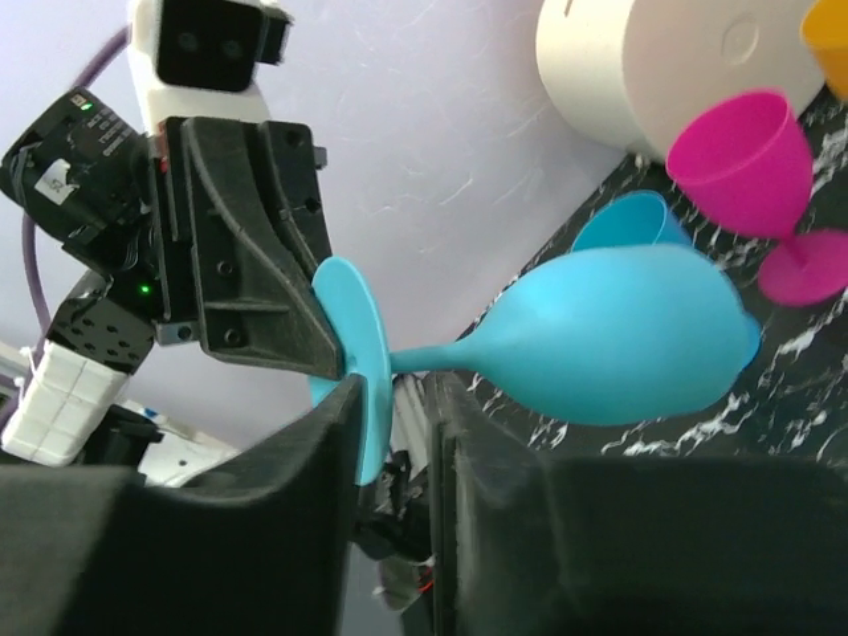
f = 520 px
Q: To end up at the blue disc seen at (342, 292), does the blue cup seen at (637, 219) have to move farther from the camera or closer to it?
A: closer
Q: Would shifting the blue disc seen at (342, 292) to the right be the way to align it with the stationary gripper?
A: Yes.
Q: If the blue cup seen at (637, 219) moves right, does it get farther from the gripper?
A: Yes.
